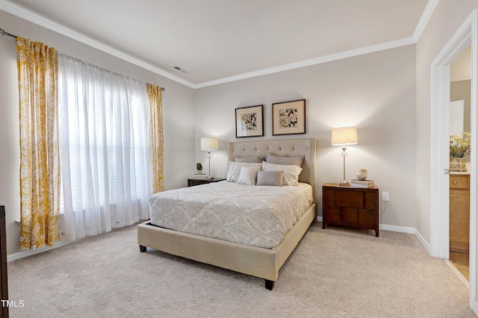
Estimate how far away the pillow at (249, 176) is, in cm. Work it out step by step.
Endpoints: (236, 181), (256, 181)
True size ≈ 31.4 cm
Size in pixels = 256 − 236 = 20 px
Focal length ≈ 220 px
Distance = focal length × true size ÷ size in pixels = 220 × 31.4 ÷ 20 = 345.4 cm
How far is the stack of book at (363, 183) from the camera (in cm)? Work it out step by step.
Endpoints: (350, 182), (374, 184)
True size ≈ 33.0 cm
Size in pixels = √((374 − 350)² + (184 − 182)²) = 24 px
Distance = focal length × true size ÷ size in pixels = 220 × 33.0 ÷ 24 = 302.5 cm
